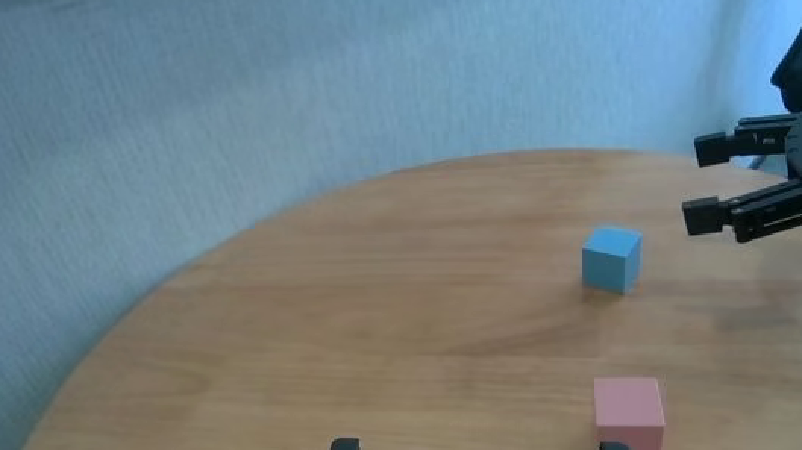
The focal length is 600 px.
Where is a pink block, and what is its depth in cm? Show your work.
Pixel: (628, 411)
Opposite edges: (596, 421), (664, 421)
Span in pixels = 664 - 596 = 68 px
Actual span: about 3.0 cm
Depth = focal length * actual span / span in pixels = 600 * 3.0 / 68 = 26.5 cm
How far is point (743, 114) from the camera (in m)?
1.75
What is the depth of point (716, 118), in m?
1.56
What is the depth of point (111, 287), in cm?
46.6
